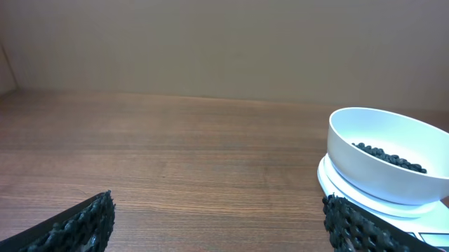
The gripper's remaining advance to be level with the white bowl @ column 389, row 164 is 125 mm.
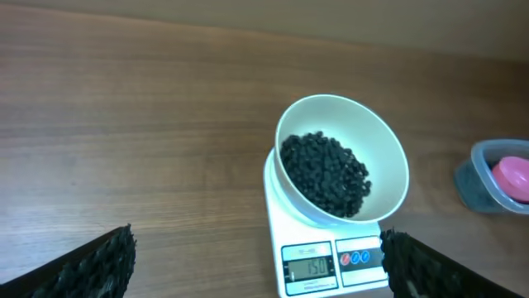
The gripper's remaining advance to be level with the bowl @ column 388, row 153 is 242 mm.
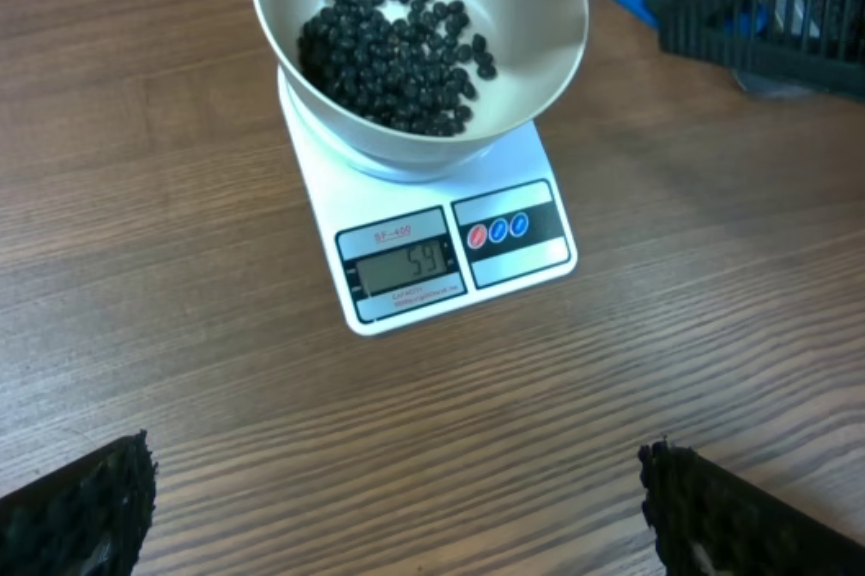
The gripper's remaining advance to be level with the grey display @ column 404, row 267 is 215 mm.
